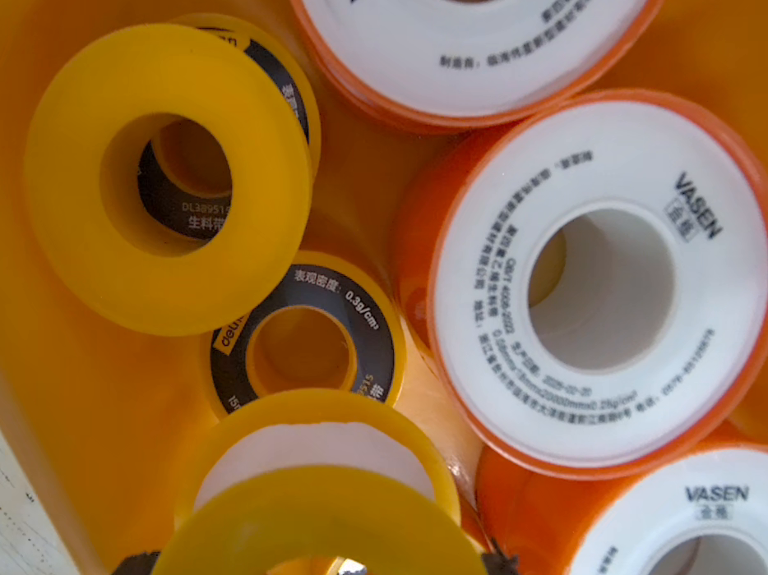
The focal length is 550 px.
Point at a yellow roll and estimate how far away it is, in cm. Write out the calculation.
Location: (150, 76)
Opposite edges: (43, 247), (291, 110)
Span in pixels = √((291 − 43)² + (247 − 110)²) = 283 px
Physical span ≈ 5.5 cm
Distance = focal length × physical span / span in pixels = 550 × 5.5 / 283 = 10.7 cm
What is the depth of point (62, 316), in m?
0.110
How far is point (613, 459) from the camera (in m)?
0.107
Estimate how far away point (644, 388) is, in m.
0.106
